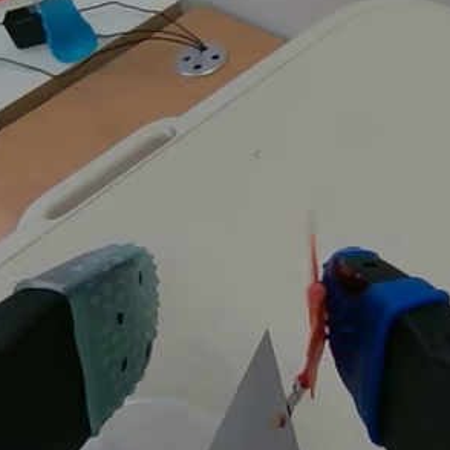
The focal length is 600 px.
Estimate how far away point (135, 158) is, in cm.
41.2
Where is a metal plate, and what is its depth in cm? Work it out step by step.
Location: (196, 63)
Opposite edges: (176, 66), (226, 54)
Apparent size = sqrt((226 - 176)**2 + (66 - 54)**2) = 51 px
Real size ~ 7.4 cm
Distance = focal length * real size / apparent size = 600 * 7.4 / 51 = 87.1 cm
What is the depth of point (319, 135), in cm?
39.2
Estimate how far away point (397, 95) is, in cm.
40.7
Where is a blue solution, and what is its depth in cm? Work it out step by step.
Location: (69, 32)
Opposite edges: (47, 37), (83, 19)
Apparent size = sqrt((83 - 47)**2 + (37 - 19)**2) = 40 px
Real size ~ 5.8 cm
Distance = focal length * real size / apparent size = 600 * 5.8 / 40 = 87.0 cm
